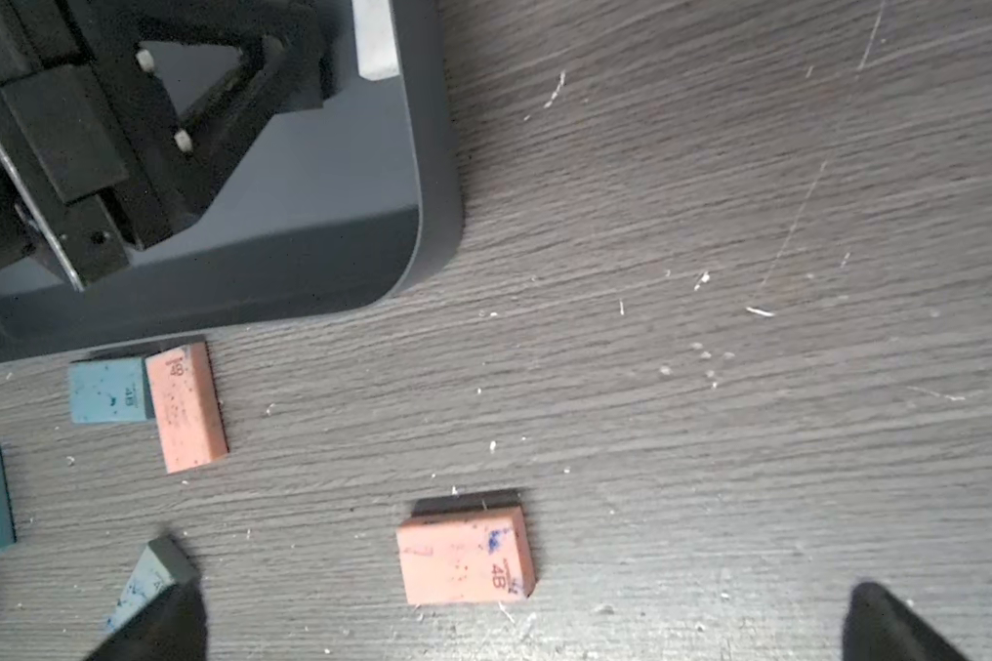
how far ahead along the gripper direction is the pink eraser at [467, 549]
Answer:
0.088 m
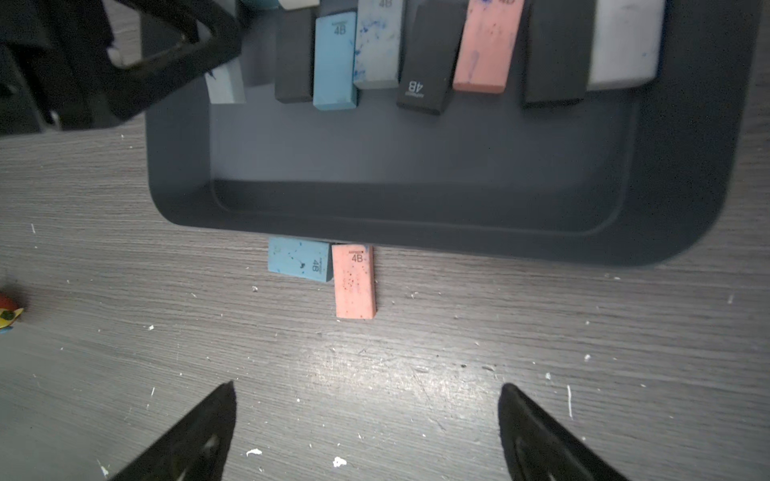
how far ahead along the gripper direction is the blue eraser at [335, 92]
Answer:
0.112 m
